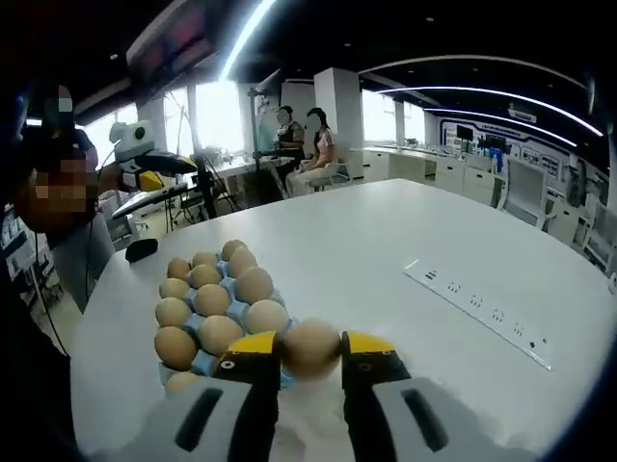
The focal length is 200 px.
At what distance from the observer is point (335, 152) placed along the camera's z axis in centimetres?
195.9

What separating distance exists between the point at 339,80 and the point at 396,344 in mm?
4475

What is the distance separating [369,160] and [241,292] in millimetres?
3202

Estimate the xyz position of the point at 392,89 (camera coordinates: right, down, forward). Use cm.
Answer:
(227.4, -413.8, 421.0)

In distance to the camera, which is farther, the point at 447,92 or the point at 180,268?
the point at 447,92

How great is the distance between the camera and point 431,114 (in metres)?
5.350

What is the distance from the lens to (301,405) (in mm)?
113

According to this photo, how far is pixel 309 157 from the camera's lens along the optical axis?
2.359 m

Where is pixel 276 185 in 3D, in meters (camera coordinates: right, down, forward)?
(-0.370, -0.541, 2.062)

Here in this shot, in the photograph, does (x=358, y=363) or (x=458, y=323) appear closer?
(x=358, y=363)

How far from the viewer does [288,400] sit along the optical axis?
118 mm

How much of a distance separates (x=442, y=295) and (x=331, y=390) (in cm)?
19.3

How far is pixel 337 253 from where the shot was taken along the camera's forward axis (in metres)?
0.336

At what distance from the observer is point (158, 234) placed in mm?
2291

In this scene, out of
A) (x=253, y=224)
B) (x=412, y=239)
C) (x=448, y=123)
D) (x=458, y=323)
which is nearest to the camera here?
(x=458, y=323)

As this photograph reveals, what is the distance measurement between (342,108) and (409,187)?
366.7 cm

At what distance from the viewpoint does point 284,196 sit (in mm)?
2106
